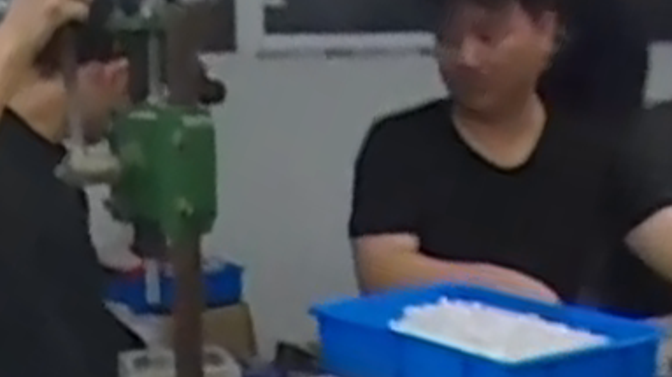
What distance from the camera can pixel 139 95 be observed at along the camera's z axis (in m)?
1.317

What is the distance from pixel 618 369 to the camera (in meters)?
1.437

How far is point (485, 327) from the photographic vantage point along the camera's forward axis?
1.626 metres

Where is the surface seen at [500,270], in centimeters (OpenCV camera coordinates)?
(22.1, 11.1, 171.4)

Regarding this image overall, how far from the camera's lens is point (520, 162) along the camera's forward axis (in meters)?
1.885

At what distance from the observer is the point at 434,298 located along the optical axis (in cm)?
173.5

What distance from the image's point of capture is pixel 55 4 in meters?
1.283

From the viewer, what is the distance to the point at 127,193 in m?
1.275

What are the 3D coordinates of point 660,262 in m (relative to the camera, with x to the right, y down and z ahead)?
(0.460, 0.105, 1.825)

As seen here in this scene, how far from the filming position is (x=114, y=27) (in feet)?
4.319

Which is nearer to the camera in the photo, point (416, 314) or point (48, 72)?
point (48, 72)

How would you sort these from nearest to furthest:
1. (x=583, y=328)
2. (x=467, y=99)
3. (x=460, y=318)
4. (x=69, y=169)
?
(x=69, y=169) → (x=583, y=328) → (x=460, y=318) → (x=467, y=99)

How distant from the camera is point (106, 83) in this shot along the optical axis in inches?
62.71

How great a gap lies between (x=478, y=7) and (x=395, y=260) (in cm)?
35.8

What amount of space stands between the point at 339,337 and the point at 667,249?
0.508 m

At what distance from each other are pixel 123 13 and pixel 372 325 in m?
0.489

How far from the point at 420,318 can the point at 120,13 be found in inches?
25.29

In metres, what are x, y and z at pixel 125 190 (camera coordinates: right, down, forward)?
(-0.212, 0.002, 1.270)

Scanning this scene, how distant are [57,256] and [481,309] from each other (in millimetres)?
551

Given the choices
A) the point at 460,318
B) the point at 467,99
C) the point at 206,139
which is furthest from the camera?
the point at 467,99

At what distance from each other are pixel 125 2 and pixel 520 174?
0.821 metres

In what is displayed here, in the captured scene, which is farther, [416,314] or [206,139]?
[416,314]

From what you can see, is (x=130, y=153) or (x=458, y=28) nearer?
(x=130, y=153)
